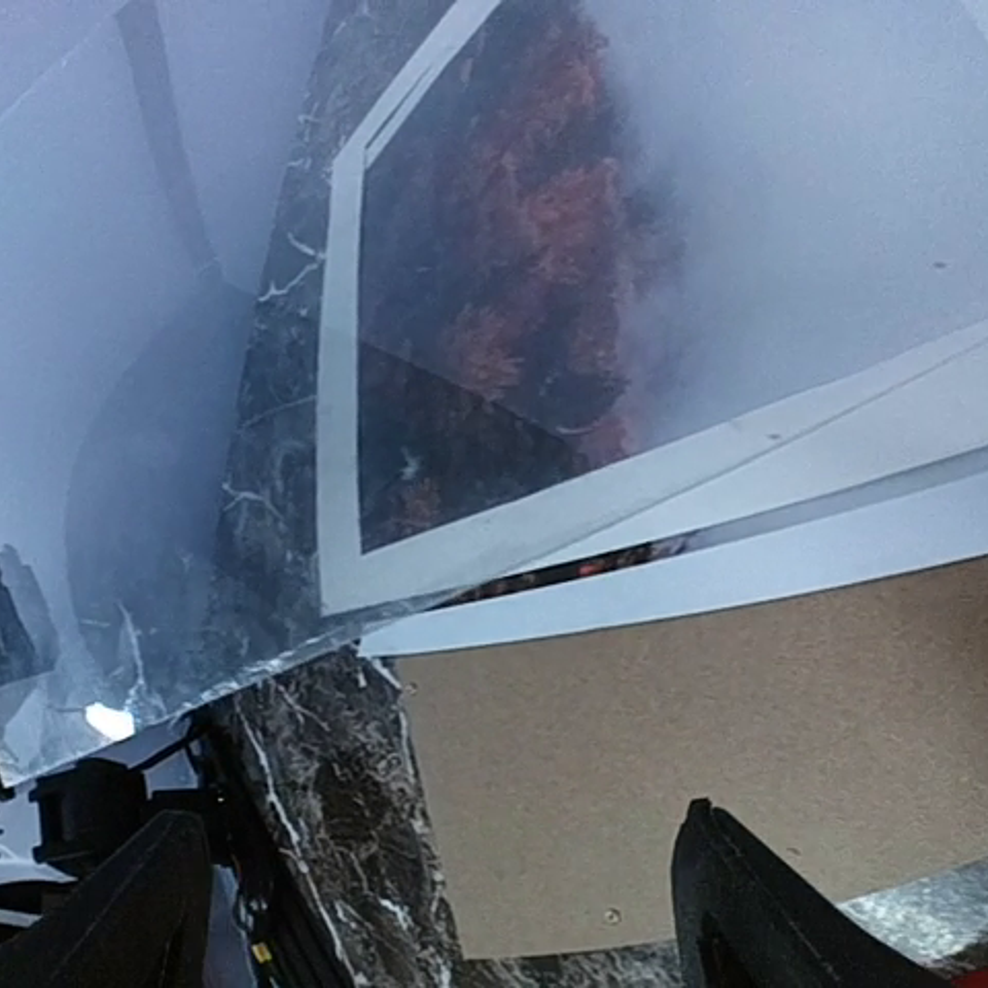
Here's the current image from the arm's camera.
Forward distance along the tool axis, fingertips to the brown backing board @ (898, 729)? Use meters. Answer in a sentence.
The fingertips would draw even with the brown backing board @ (898, 729) after a forward move of 0.028 meters.
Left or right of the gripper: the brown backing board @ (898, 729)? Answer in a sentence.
To bring the tool in line with the brown backing board @ (898, 729), nudge it right.
